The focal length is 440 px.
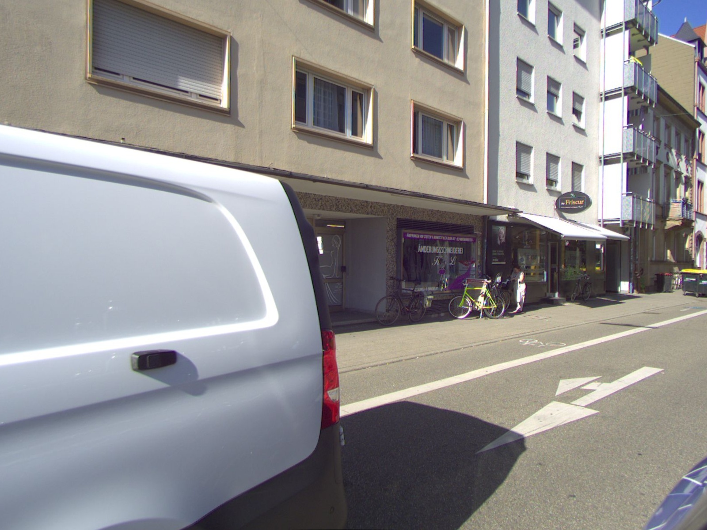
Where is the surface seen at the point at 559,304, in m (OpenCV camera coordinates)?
(7.50, 1.38, 15.95)

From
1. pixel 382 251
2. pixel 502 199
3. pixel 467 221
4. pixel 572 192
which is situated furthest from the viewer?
pixel 572 192

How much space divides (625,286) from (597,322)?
13.0 meters

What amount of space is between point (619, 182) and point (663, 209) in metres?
9.23

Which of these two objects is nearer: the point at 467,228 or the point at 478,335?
the point at 478,335

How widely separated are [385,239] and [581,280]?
10.5m

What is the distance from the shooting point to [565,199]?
1669cm

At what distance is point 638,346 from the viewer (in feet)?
27.5

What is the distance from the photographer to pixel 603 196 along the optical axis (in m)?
19.6

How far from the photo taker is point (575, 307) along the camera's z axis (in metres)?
15.3

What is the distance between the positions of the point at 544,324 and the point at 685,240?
2445 centimetres

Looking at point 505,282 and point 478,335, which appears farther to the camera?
point 505,282

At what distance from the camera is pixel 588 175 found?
18813 mm

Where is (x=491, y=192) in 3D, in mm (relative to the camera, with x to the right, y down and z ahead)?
(4443, -2206, 13942)

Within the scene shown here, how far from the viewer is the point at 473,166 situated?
13276 mm

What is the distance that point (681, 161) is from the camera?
92.0 feet

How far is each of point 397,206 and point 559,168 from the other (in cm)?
934

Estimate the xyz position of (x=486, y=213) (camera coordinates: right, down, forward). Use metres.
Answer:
(4.18, -1.54, 13.66)

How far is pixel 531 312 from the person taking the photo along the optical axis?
13.6m

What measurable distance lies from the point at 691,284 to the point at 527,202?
1363 cm

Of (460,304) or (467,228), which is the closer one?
(460,304)

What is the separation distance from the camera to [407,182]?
37.2 feet

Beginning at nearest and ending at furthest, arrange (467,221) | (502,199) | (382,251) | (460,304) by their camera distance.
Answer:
(382,251)
(460,304)
(467,221)
(502,199)
